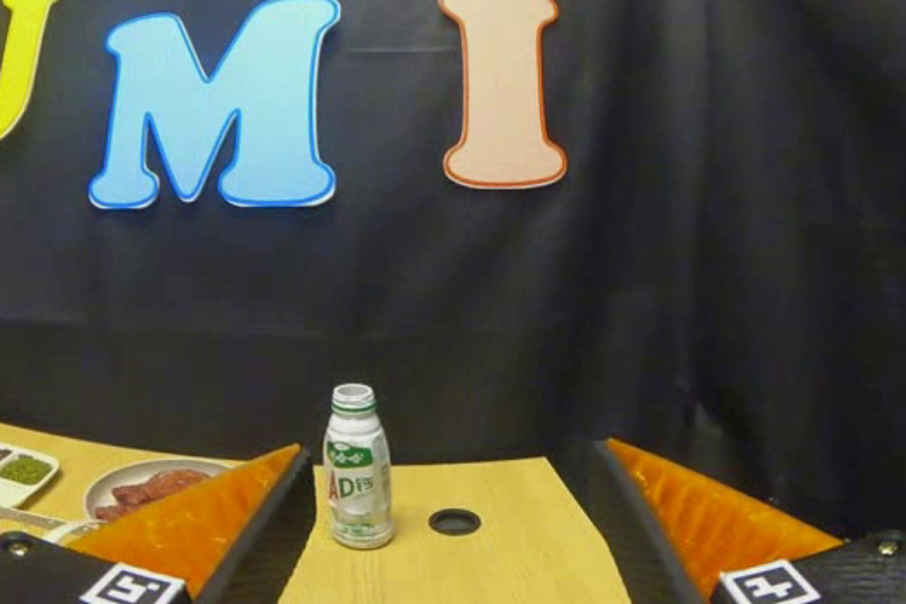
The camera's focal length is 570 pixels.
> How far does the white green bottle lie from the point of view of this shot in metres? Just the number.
0.440
